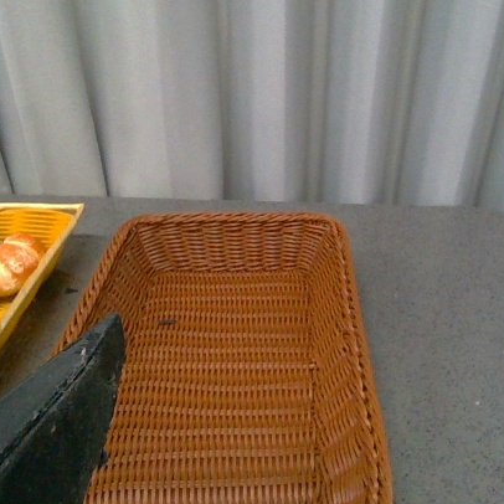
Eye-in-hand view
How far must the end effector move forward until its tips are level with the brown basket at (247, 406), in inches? 7.5
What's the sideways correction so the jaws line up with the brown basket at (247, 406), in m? left by 0.033
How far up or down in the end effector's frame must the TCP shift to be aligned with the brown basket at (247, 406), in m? down by 0.264
